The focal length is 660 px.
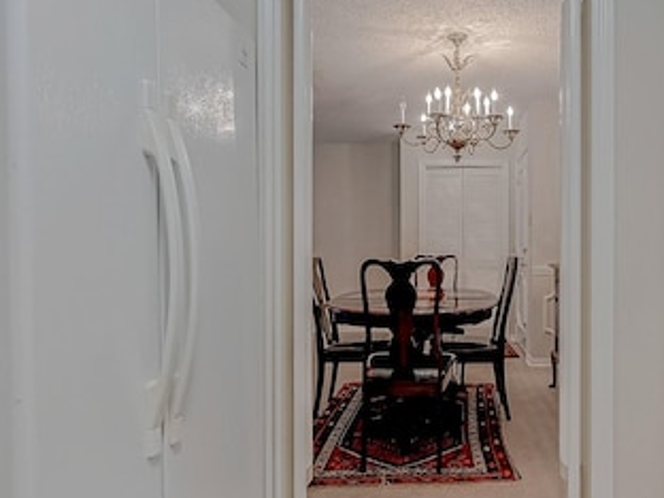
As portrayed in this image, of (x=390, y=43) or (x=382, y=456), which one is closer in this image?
(x=382, y=456)

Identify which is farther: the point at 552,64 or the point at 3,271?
the point at 552,64

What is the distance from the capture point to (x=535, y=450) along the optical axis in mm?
3374

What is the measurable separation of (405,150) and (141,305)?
615cm

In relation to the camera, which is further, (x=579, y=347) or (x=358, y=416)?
(x=358, y=416)

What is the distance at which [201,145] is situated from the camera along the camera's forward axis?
1470 millimetres

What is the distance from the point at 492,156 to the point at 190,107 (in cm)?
596

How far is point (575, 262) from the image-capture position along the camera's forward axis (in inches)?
74.4

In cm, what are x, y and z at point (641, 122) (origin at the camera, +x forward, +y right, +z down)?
(179, 90, -37)

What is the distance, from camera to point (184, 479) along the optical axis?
1.39 metres

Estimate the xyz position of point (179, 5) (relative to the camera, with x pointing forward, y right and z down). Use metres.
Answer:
(1.36, -0.29, -0.49)

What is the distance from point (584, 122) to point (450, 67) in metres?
2.65

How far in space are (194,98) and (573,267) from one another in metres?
1.16

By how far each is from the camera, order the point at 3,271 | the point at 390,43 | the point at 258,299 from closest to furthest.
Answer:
the point at 3,271 < the point at 258,299 < the point at 390,43

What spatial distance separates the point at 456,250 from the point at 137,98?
6097mm

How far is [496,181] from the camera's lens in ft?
22.9

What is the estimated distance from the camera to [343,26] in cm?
380

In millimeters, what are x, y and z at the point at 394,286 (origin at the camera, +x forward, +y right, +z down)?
(3300, 327, 183)

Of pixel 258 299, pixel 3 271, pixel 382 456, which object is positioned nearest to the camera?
pixel 3 271

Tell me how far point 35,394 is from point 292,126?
125cm

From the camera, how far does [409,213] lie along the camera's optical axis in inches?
281

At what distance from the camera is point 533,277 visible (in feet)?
18.8

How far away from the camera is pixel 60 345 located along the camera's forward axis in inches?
38.7
